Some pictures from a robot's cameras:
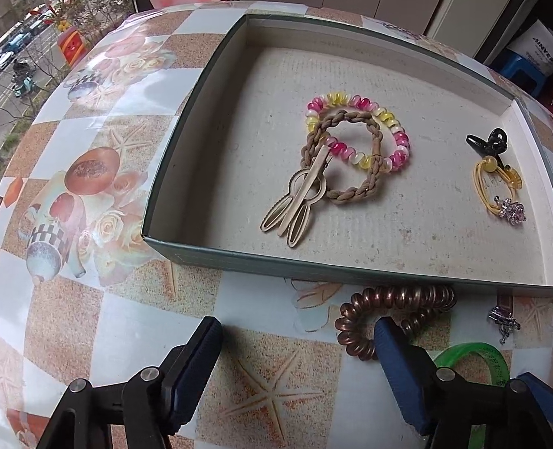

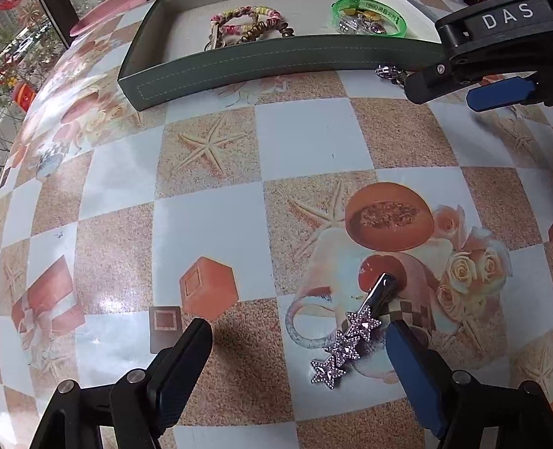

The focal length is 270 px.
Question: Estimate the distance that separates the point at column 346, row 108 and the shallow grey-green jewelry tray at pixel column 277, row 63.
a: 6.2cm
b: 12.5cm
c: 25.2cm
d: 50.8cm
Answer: a

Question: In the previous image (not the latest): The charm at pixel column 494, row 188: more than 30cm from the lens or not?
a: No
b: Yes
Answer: a

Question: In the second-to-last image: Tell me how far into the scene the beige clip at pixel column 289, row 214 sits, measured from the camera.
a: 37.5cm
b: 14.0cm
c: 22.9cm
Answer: b

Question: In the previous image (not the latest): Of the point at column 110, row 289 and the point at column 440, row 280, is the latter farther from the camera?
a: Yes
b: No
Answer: b

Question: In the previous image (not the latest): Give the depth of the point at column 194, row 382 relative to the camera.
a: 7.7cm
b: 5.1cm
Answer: a

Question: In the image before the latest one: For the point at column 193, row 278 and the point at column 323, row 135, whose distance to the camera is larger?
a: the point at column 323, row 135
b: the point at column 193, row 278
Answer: a

